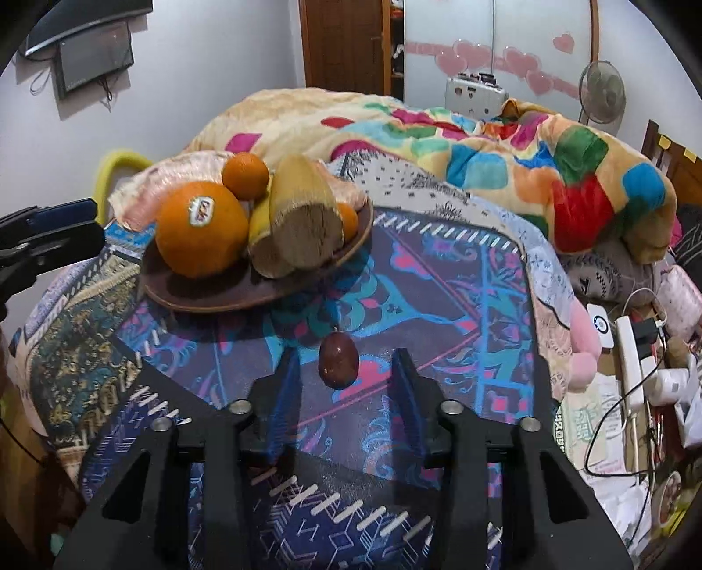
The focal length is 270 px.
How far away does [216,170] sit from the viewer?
182 millimetres

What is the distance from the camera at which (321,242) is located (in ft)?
0.404

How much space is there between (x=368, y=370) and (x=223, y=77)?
2032 mm

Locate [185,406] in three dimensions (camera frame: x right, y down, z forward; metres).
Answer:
(-0.083, 0.061, 0.117)

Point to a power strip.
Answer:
(632, 364)

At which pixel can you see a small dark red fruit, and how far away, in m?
(338,360), 0.127 m

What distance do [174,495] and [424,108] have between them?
2100 mm

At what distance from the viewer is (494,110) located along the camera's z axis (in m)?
1.102

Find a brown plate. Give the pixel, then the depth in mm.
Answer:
(228,294), 159 mm

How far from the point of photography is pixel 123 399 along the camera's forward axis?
0.115 metres

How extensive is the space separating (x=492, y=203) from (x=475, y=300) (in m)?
0.308

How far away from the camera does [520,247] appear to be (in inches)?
8.00

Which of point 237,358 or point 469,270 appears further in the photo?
point 469,270

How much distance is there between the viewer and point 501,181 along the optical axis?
38.8cm

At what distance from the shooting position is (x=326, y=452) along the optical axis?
0.344 feet

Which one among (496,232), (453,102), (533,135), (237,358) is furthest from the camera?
(453,102)

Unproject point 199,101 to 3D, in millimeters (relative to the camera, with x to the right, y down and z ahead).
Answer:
(-877, -1157, 1187)

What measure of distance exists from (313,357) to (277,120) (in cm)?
66.2

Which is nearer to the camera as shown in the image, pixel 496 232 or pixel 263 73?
pixel 496 232

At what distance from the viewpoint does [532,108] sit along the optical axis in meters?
0.588
